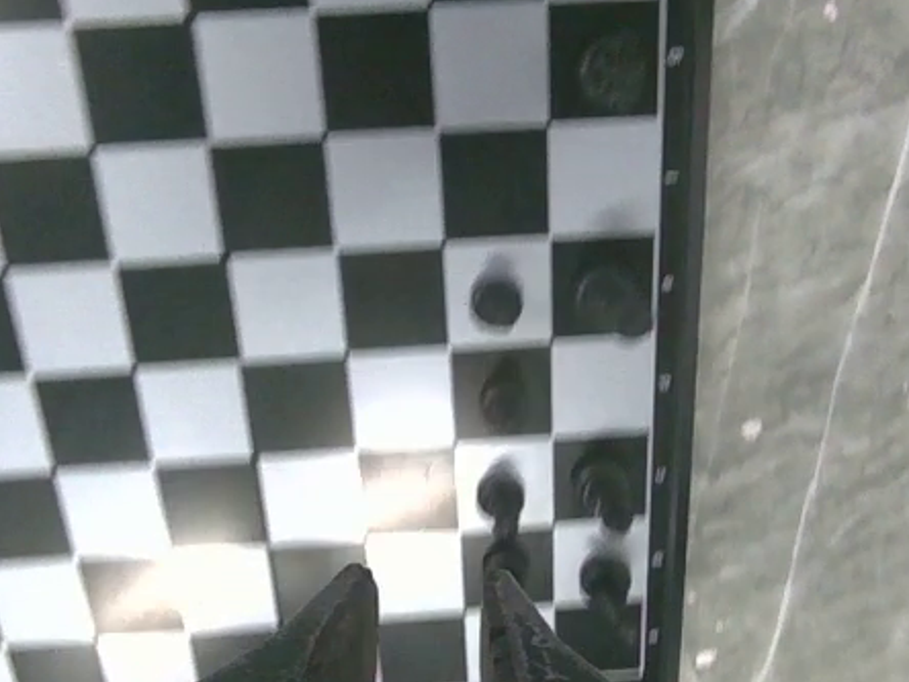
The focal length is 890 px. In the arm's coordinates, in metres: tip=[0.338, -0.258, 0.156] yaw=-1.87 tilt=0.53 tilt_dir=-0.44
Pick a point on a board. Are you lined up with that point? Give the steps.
Board: at (111, 306)
Going straight down, the gripper lands at: (413, 376)
Error right in the image ≈ -0.089 m
Error up in the image ≈ 0.023 m
Image right, in the arm's axes = (cos(yaw), sin(yaw)) = (cos(-1.87), sin(-1.87)) = (-0.295, -0.956)
Image up, in the arm's axes = (-sin(yaw), cos(yaw)) = (0.956, -0.295)
Move = error right × image right + error up × image up = -0.089 × (-0.295, -0.956) + 0.023 × (0.956, -0.295) = (0.048, 0.078) m
Goal = tip + move = (0.338, -0.258) + (0.048, 0.078) = (0.386, -0.180) m
Distance to move = √(0.048² + 0.078²) = 0.092 m
Lined up (within 0.02 m)? 0.092 ≥ 0.02, so no
